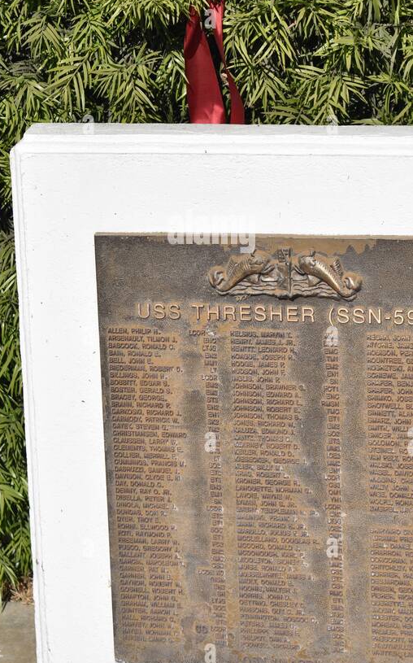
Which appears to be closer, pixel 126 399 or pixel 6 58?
pixel 126 399

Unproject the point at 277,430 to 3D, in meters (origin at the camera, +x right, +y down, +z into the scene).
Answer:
(0.26, 0.36, 4.67)

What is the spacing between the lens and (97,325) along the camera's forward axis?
15.4 ft

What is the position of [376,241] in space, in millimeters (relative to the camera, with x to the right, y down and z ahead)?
(587, -311, 4418)

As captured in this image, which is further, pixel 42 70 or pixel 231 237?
pixel 42 70

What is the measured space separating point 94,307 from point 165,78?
48.9 inches

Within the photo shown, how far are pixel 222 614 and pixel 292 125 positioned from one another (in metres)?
1.85

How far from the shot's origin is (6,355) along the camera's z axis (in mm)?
5796

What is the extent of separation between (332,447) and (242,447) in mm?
331

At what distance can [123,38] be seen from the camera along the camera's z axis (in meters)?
5.39

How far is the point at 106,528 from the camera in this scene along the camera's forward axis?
489cm

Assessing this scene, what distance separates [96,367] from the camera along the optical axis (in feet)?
15.6

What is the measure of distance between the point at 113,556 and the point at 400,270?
155cm

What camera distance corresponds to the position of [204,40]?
17.2ft

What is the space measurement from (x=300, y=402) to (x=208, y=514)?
57 cm

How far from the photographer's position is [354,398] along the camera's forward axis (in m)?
4.59

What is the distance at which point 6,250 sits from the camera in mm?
5723

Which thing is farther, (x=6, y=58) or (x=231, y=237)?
(x=6, y=58)

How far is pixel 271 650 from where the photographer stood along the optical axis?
490 centimetres

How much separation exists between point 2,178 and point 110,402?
4.45ft

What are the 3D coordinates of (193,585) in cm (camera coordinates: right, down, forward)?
(-5, 96, 490)
